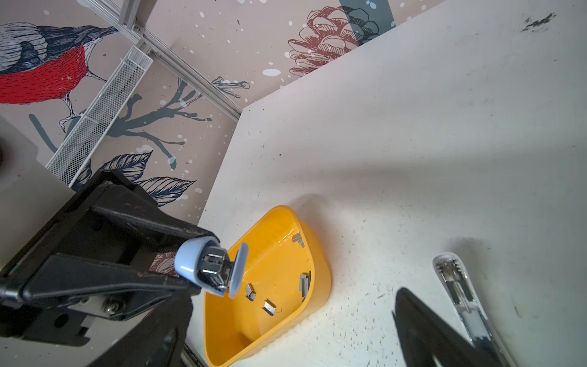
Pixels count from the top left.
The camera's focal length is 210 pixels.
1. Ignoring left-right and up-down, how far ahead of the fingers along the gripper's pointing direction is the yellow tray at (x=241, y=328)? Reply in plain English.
Looking down the gripper's axis, the fingertips are behind the yellow tray at (x=241, y=328) by 6.5 in.
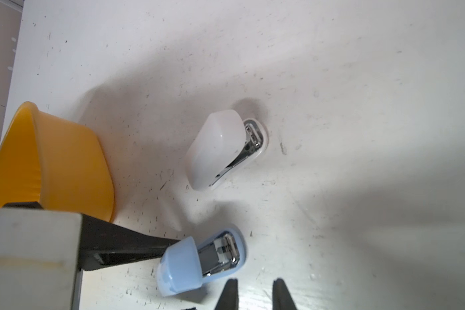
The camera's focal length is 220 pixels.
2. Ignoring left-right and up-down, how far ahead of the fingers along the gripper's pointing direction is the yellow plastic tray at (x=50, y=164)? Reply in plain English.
Looking down the gripper's axis, the fingertips are behind the yellow plastic tray at (x=50, y=164) by 4.2 in.
